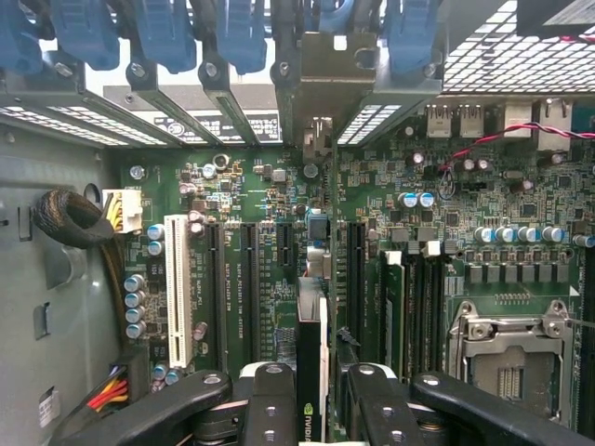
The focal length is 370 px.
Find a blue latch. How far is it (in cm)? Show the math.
Position in the image: (158, 32)
Opposite edges: (140, 40), (190, 28)
Apparent size = sqrt((190 - 140)^2 + (40 - 28)^2) = 51 px
Actual size ≈ 1.2 cm
Distance = focal length * actual size / apparent size = 370 * 1.2 / 51 = 8.7 cm
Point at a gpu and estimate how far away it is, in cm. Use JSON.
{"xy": [308, 361], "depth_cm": 12.3}
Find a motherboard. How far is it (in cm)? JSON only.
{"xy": [251, 186], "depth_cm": 21.3}
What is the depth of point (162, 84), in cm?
10.4
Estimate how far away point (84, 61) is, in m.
0.10
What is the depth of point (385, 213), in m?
0.21
